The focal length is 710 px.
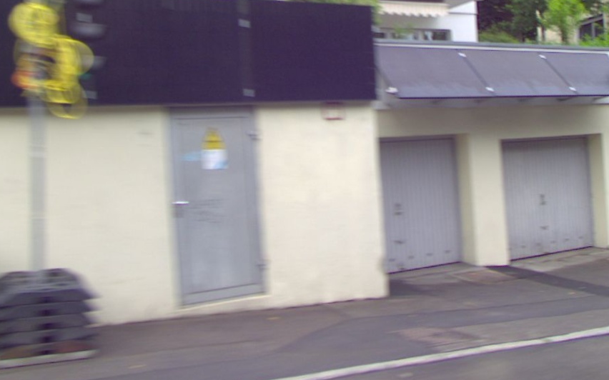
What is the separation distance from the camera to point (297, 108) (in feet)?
27.3

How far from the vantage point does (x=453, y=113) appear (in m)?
11.0

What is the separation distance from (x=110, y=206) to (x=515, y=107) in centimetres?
714

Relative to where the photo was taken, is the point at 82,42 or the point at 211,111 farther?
the point at 211,111

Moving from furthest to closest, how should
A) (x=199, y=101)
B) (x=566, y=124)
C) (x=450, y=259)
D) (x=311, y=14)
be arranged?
(x=566, y=124), (x=450, y=259), (x=311, y=14), (x=199, y=101)

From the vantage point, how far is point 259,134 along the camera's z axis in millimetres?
8088

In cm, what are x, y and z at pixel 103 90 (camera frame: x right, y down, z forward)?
(-203, -97, 714)

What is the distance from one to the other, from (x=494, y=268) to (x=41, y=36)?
7486mm

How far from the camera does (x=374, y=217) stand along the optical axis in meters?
10.8

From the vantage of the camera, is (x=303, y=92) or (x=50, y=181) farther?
(x=303, y=92)

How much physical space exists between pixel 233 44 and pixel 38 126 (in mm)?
2347

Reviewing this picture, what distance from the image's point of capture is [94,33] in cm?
627

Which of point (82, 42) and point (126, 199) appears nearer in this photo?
point (82, 42)

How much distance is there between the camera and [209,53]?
765cm

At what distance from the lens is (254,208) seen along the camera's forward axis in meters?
8.03

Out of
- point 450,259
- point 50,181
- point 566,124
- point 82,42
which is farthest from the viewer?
point 566,124

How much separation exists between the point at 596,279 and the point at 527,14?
1275cm

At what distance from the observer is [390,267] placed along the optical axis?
35.6 ft

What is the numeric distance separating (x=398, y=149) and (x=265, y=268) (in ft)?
12.2

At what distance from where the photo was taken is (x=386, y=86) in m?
10.4

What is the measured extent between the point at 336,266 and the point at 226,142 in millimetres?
1968

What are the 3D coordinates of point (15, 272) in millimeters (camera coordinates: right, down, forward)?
(-2694, 736, 6670)

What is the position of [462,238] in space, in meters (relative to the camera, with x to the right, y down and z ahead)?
(2.56, 0.75, 11.48)
